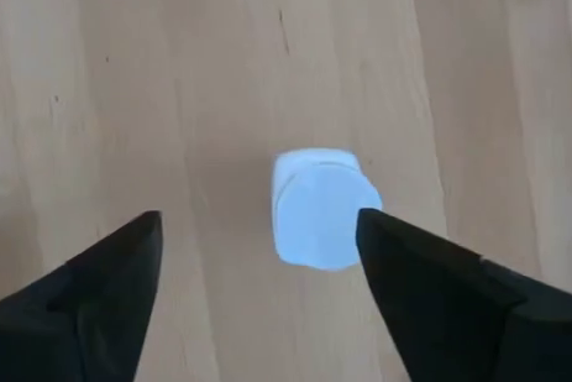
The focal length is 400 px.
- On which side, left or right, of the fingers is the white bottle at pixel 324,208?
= right
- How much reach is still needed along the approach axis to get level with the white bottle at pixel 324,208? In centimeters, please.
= 3.4
